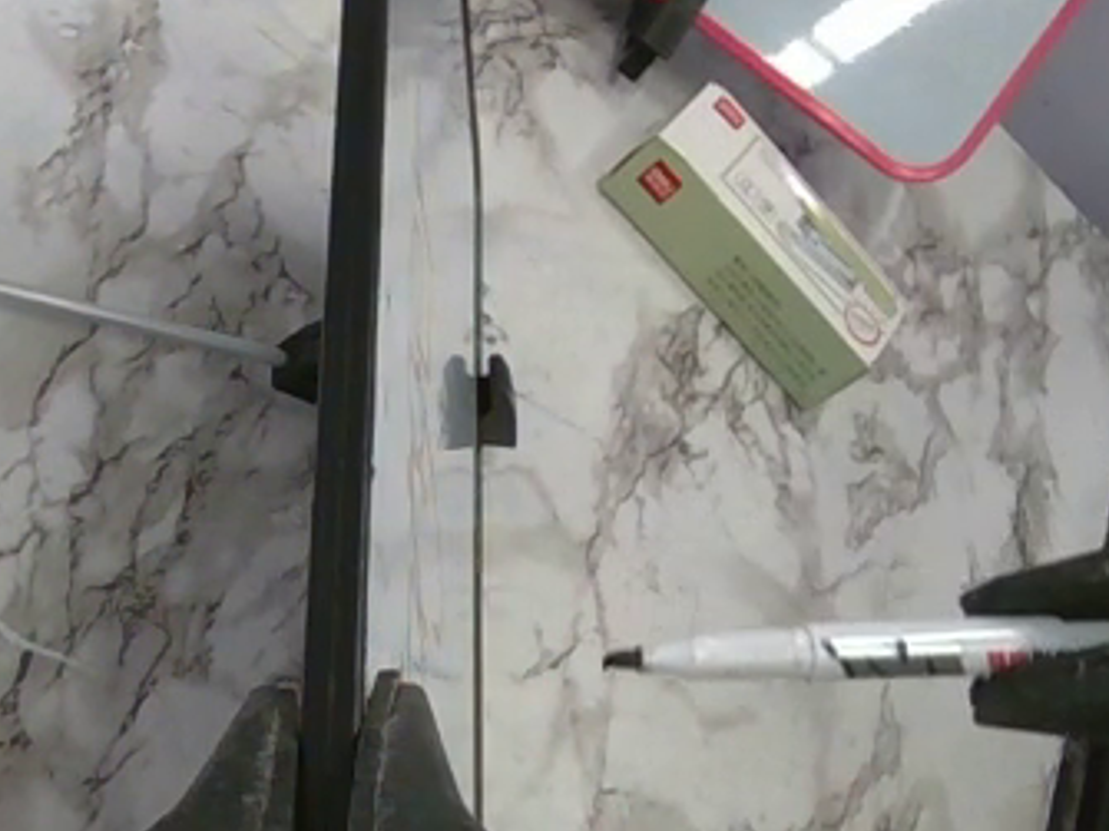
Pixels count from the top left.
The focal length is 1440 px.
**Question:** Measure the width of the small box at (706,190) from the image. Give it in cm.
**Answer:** around 5.4 cm

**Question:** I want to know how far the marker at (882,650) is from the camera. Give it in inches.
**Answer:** around 9.4 in

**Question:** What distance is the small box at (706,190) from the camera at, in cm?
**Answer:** around 48.9 cm

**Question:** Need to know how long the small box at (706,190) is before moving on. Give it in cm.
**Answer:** around 10.6 cm

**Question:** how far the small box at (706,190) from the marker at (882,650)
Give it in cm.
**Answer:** around 28.6 cm

